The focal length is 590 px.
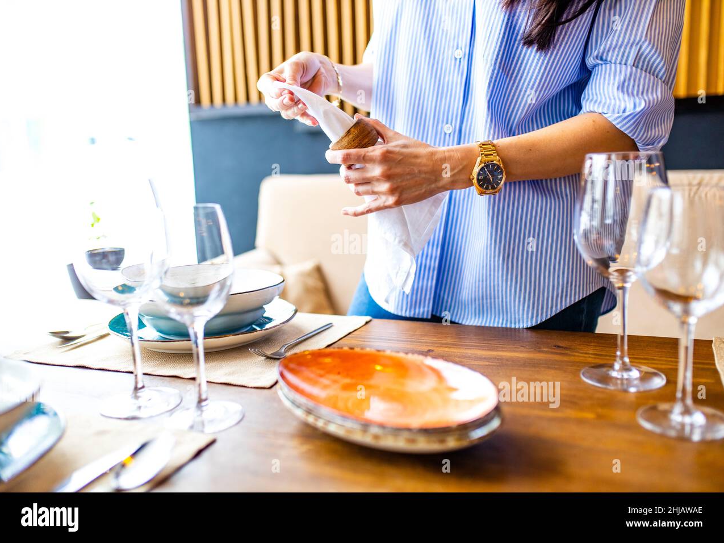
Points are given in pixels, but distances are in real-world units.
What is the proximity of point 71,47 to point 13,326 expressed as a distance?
2.91 meters

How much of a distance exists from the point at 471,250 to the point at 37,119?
3209mm

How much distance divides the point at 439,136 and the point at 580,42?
0.30 m

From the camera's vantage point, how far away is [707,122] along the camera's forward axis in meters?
2.21

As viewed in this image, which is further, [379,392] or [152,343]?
[152,343]

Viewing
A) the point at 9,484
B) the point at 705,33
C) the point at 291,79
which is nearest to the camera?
the point at 9,484

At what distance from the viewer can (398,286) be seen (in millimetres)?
1007

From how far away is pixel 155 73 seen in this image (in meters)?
3.35

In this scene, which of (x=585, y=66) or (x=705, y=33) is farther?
(x=705, y=33)

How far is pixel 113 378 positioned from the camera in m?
0.76

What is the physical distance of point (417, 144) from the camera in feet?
3.04

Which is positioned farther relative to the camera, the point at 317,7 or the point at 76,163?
the point at 76,163

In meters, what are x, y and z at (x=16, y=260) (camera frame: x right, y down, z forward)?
(-2.04, -0.06, 3.50)

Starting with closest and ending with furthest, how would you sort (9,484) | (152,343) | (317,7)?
(9,484), (152,343), (317,7)

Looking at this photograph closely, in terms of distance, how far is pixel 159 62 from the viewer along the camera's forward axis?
332 centimetres

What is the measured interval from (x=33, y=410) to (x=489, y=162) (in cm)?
71

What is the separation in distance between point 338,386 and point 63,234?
1.11 ft

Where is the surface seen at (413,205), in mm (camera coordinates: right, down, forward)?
(84, -106, 957)

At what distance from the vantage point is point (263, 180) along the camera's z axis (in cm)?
279

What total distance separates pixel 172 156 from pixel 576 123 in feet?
9.46

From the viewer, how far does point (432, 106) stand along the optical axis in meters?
1.17

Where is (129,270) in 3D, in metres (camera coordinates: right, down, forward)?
(-0.25, 0.00, 0.64)

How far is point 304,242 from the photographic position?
8.14 ft
